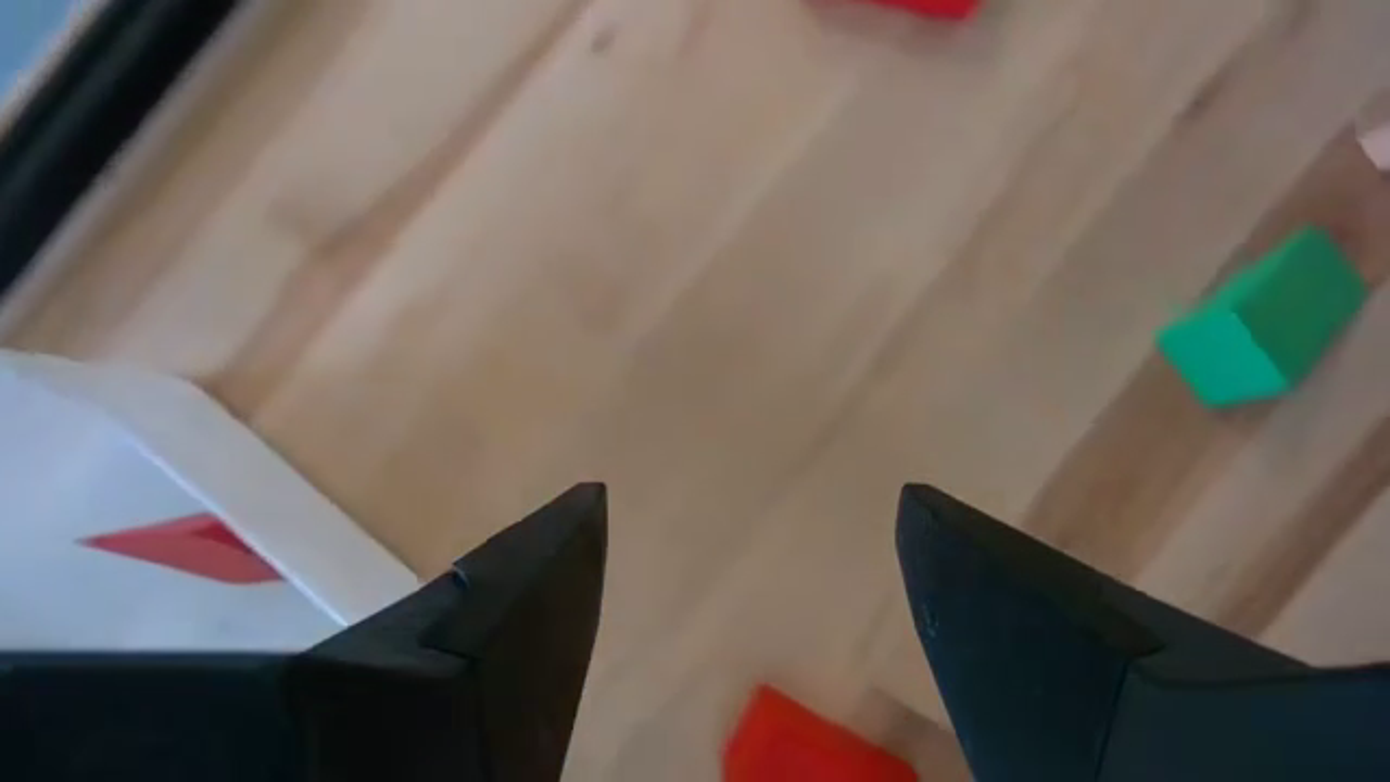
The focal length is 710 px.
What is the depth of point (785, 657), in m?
0.24
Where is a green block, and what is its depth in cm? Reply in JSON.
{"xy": [1247, 344], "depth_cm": 21.3}
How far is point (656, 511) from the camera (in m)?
0.24
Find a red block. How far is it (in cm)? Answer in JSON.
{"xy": [789, 748], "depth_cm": 23.1}
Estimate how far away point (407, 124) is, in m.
0.24
